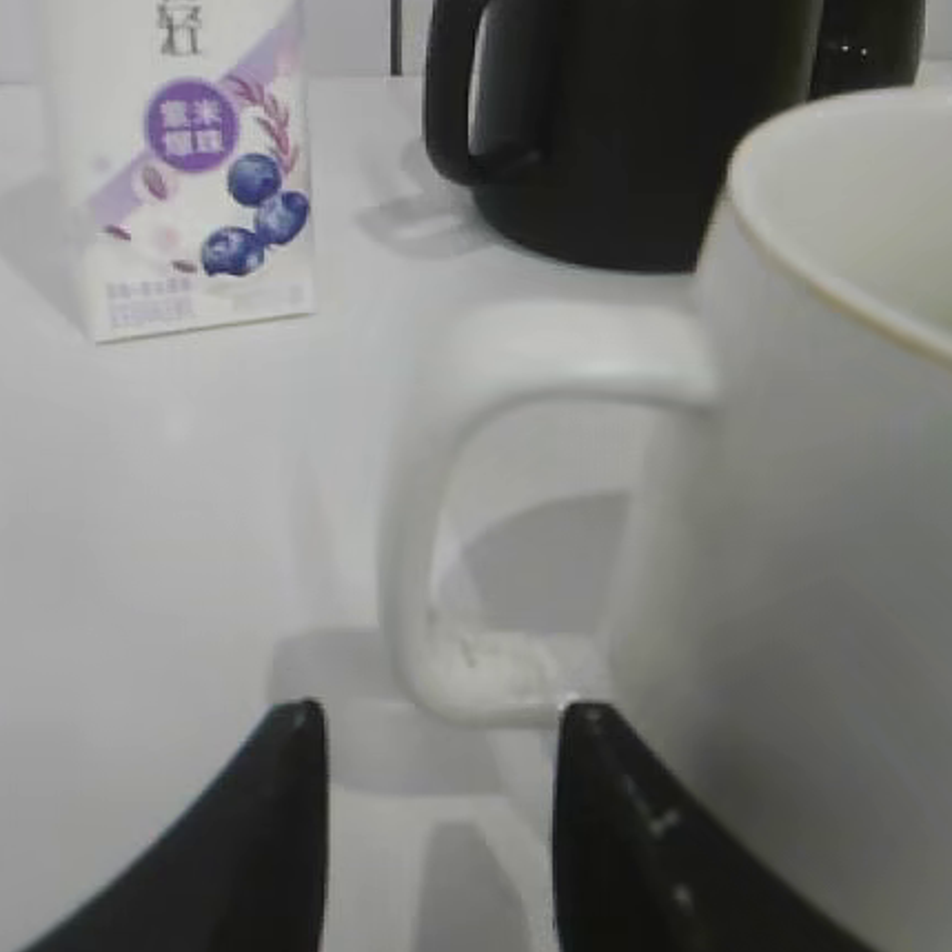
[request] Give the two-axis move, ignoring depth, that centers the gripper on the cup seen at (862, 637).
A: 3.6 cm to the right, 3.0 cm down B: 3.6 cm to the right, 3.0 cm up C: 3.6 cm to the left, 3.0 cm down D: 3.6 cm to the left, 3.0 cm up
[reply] B: 3.6 cm to the right, 3.0 cm up
